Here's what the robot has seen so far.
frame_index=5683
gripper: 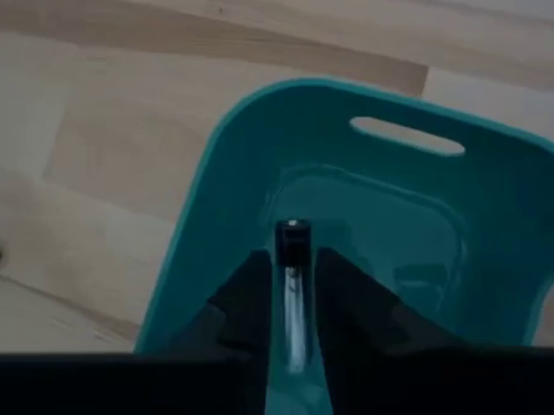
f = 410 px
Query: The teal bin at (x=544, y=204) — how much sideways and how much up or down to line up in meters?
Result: 0.068 to the right and 0.015 up
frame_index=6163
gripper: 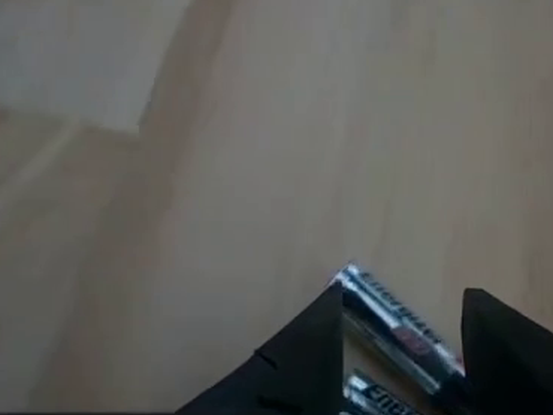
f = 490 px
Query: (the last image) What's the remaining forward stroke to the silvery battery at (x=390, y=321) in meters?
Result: 0.010
